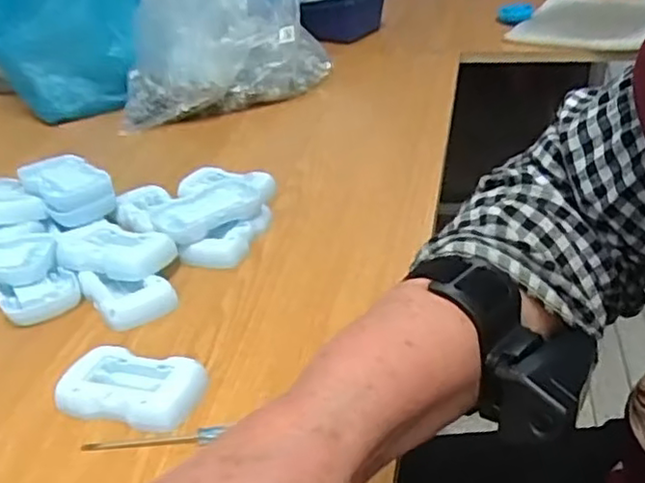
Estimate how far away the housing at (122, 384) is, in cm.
41.8
